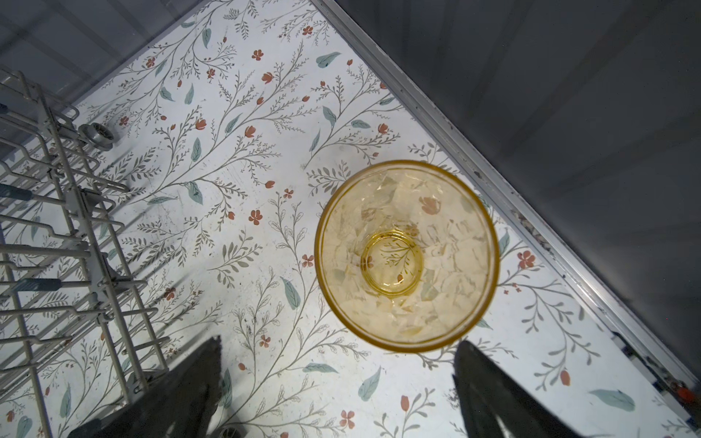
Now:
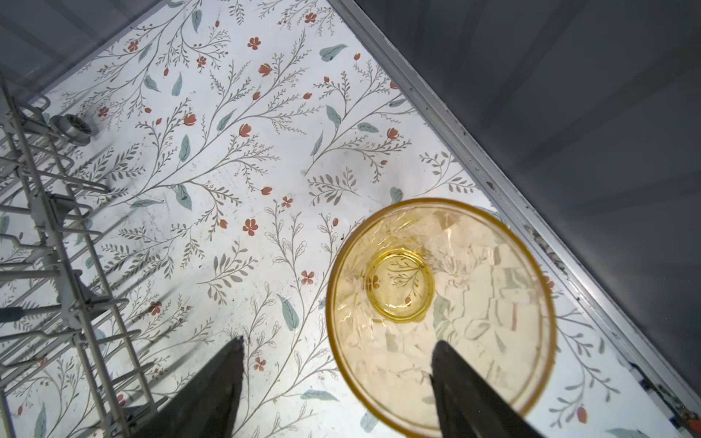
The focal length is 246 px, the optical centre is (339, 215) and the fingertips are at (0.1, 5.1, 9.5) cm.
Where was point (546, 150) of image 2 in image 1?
[522, 136]
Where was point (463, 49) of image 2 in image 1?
[443, 50]
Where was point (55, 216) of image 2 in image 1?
[86, 207]
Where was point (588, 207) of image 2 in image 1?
[564, 187]
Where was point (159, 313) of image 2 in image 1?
[173, 298]
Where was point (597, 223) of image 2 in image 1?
[574, 202]
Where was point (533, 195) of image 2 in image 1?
[516, 180]
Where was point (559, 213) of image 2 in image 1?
[540, 194]
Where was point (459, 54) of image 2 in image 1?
[440, 55]
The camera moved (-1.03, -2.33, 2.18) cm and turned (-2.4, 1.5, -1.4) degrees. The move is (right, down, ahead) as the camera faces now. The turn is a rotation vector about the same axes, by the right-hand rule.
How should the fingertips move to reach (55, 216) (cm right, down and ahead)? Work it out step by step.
In image 1: (86, 207)
Lens distortion: small
Without the rotation = (86, 207) rotated by (2.4, -1.5, 1.4) degrees = (72, 190)
Parallax in y = 190 - 216 = -26 px
Pixels from centre = 190 - 215 = -25 px
Depth = (focal length · move down - pixels from centre · move ahead) / parallax = (246 · (-2.33) - (-25) · 2.18) / (-26) = (-573.18 - (-54.5)) / (-26) = -518.68 / (-26) = 19.9 cm
Right of the camera ≈ -23.1 cm
Down from the camera ≈ 0.2 cm
From the fingertips = (right, down, depth) - fingertips = (-23.1, 0.2, 19.9) - (0.1, 5.1, 9.5) = (-23.2, -4.9, 10.4) cm
Between the fingers? no
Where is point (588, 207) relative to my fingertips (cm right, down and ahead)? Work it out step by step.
In image 1: (564, 187)
Lens distortion: small
Without the rotation = (564, 187) rotated by (2.4, -1.5, 1.4) degrees = (554, 183)
Parallax in x = 554 - 588 = -34 px
Pixels from centre = 554 - 339 = 215 px
Depth = (focal length · move right - pixels from centre · move ahead) / parallax = (246 · (-1.03) - 215 · 2.18) / (-34) = (-253.38 - 468.7) / (-34) = -722.08 / (-34) = 21.2 cm
Right of the camera = (x - centre x) · depth / focal length = (588 - 339) · 21.2 / 246 = 21.5 cm
Down from the camera = (y - centre y) · depth / focal length = (207 - 215) · 21.2 / 246 = -0.7 cm
From the fingertips = (right, down, depth) - fingertips = (21.5, -0.7, 21.2) - (0.1, 5.1, 9.5) = (21.4, -5.8, 11.7) cm
Between the fingers? no
